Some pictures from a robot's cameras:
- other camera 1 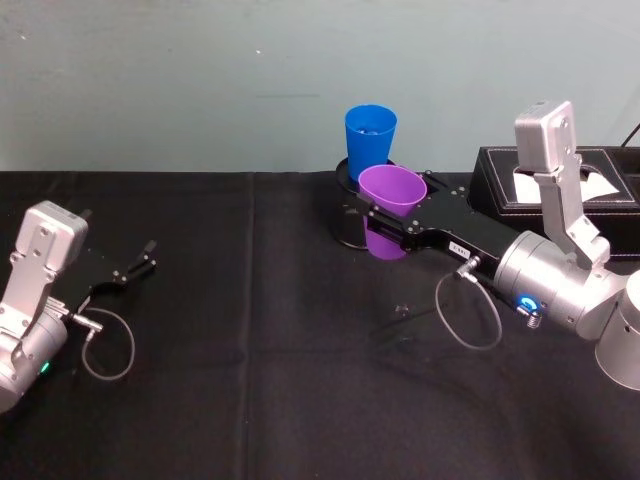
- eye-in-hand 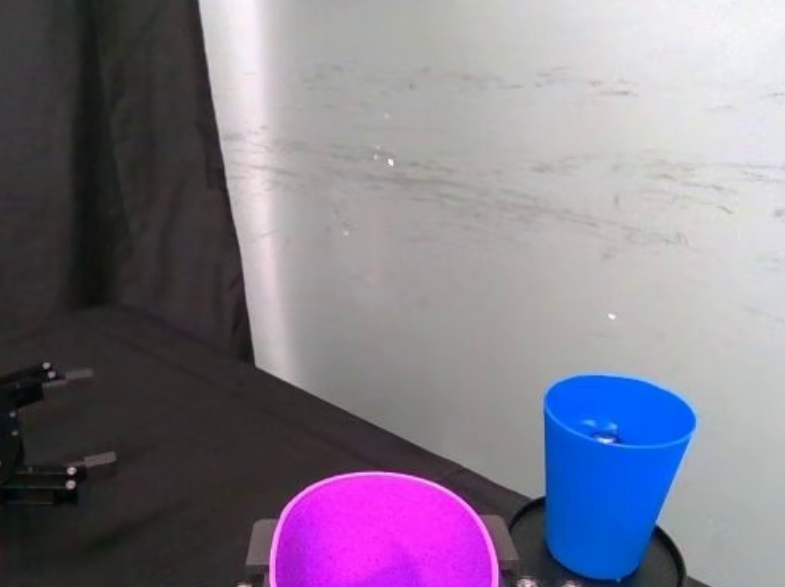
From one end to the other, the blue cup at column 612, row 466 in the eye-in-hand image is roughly 9.7 centimeters.
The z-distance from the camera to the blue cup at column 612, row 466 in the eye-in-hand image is 25.8 centimeters.
